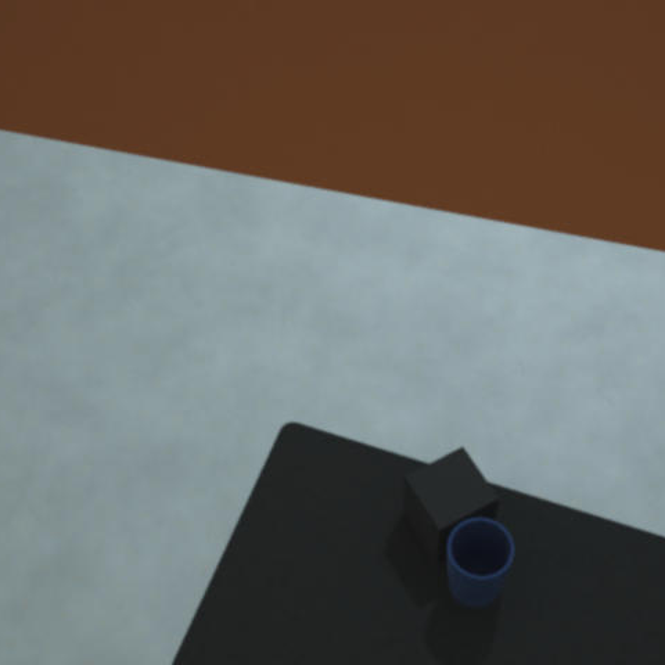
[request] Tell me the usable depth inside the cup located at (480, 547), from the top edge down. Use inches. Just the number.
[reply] 2.7
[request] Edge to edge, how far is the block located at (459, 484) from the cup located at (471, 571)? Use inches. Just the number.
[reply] 0.2
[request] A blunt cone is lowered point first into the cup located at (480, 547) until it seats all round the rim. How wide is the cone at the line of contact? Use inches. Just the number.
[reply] 1.9
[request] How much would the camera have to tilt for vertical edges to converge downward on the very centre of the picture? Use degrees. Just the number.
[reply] 35
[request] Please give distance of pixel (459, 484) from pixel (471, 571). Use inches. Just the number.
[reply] 3.2
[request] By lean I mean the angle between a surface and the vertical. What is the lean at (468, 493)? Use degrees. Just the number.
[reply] 90
